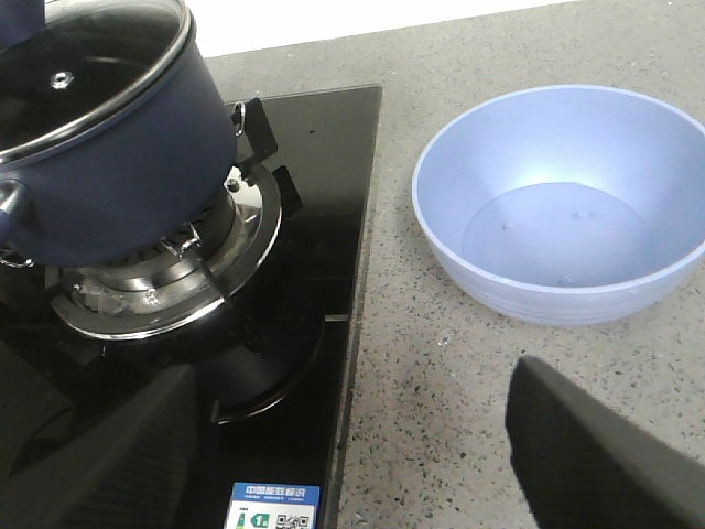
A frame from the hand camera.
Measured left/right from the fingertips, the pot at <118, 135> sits four inches left.
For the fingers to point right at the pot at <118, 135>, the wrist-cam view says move up.
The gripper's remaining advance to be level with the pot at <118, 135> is seven inches.
